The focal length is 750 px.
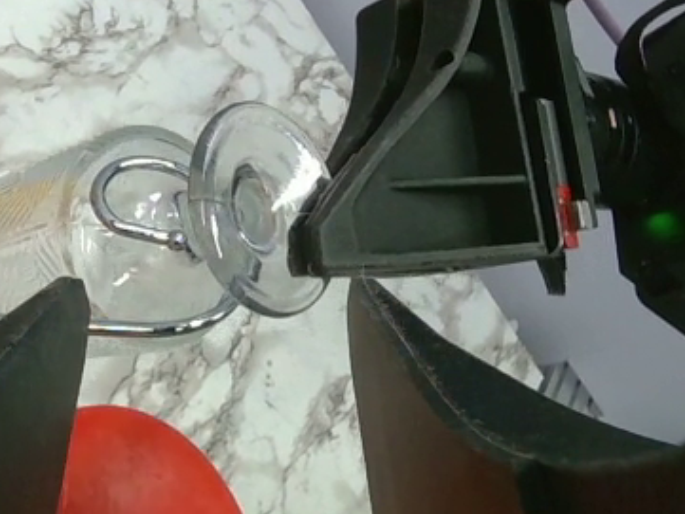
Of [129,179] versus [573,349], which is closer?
[129,179]

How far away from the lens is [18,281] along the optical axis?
20.4 cm

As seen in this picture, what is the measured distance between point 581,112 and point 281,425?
0.458m

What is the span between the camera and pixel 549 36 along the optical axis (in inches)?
9.80

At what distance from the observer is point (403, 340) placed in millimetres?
111

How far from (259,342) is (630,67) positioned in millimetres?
431

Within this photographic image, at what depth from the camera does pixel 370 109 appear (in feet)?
0.790

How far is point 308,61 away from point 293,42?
0.028 m

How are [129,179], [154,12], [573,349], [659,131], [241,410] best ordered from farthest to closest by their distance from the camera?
[573,349] > [154,12] > [241,410] > [659,131] > [129,179]

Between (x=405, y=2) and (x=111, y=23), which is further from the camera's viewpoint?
(x=111, y=23)

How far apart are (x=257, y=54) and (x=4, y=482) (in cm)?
74.4

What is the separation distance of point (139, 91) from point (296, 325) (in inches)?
10.19

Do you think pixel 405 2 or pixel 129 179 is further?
pixel 405 2

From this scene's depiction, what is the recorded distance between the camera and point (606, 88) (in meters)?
0.289

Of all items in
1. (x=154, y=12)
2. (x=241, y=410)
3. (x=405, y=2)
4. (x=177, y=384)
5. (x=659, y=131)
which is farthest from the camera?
(x=154, y=12)

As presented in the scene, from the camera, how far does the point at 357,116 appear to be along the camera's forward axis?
240 mm

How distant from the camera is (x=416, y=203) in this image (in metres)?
0.220

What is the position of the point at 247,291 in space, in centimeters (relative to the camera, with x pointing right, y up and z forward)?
(-2.3, -0.8, 18.0)

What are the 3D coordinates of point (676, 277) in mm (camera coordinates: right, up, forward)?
(138, -8, 330)

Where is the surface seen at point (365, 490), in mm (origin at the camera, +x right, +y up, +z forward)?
(18, -209, 691)

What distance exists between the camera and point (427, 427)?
0.285ft

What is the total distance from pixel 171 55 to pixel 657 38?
51.2 cm

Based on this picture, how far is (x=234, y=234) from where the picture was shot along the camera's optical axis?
7.09 inches
